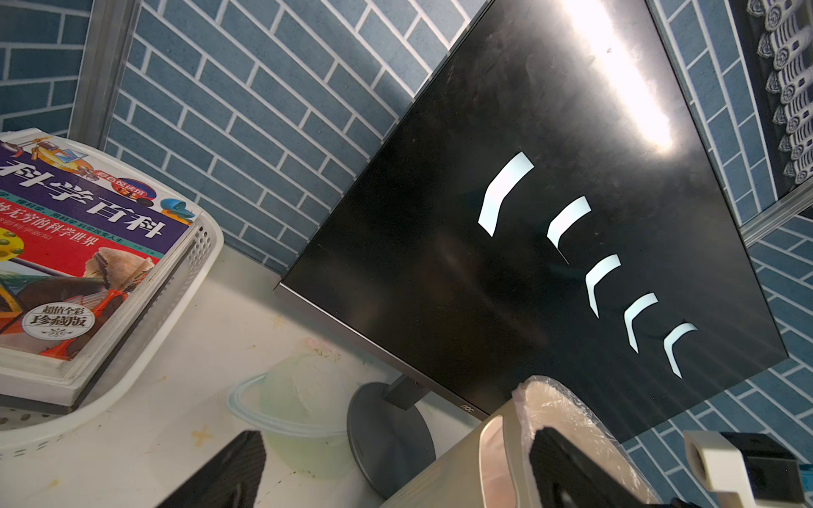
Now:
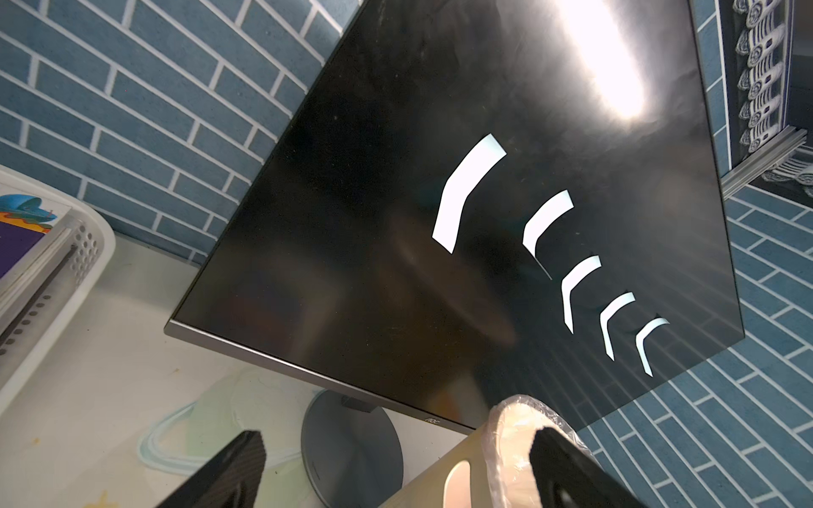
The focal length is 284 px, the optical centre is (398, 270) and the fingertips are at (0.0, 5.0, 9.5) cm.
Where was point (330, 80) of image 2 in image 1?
[413, 115]
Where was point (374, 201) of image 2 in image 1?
[433, 198]
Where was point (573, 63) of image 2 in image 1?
[584, 102]
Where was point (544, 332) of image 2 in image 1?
[573, 328]
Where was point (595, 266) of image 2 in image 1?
[615, 265]
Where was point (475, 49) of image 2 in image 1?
[511, 96]
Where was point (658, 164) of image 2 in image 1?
[662, 177]
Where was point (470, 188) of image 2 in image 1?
[505, 192]
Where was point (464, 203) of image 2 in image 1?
[501, 204]
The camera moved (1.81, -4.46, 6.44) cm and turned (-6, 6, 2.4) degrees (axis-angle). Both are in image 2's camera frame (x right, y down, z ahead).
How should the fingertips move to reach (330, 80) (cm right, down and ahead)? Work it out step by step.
Same point in image 1: (413, 115)
Lens distortion: small
Without the rotation = (413, 115) rotated by (6, -6, -2.4) degrees = (376, 74)
Disparity in x = 376 − 330 = 46 px
Pixels from centre = 376 − 398 = -22 px
Depth = (focal length × move right − pixels from centre × move ahead) / disparity = (284 × 1.81 − (-22) × 6.44) / 46 = (514.04 − (-141.68)) / 46 = 655.72 / 46 = 14.3 cm
Right of the camera ≈ -3.4 cm
Down from the camera ≈ -9.0 cm
Offset = (right, down, depth) − fingertips = (-3.4, -9.0, 14.3) − (0.0, 5.0, 9.5) = (-3.4, -14.0, 4.8) cm
If I closed now, would that point be between the fingertips? no
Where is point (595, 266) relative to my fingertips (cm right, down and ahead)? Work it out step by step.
Same point in image 1: (615, 265)
Lens distortion: small
Without the rotation = (615, 265) rotated by (6, -6, -2.4) degrees = (572, 228)
Disparity in y = 228 − 266 = -38 px
Pixels from centre = 228 − 270 = -42 px
Depth = (focal length × move down − pixels from centre × move ahead) / disparity = (284 × (-4.46) − (-42) × 6.44) / (-38) = (-1266.64 − (-270.48)) / (-38) = -996.16 / (-38) = 26.2 cm
Right of the camera = (x − centre x) × depth / focal length = (595 − 398) × 26.2 / 284 = 18.2 cm
Down from the camera = (y − centre y) × depth / focal length = (266 − 270) × 26.2 / 284 = -0.4 cm
Offset = (right, down, depth) − fingertips = (18.2, -0.4, 26.2) − (0.0, 5.0, 9.5) = (18.2, -5.4, 16.7) cm
If I closed now, would that point be between the fingertips? no
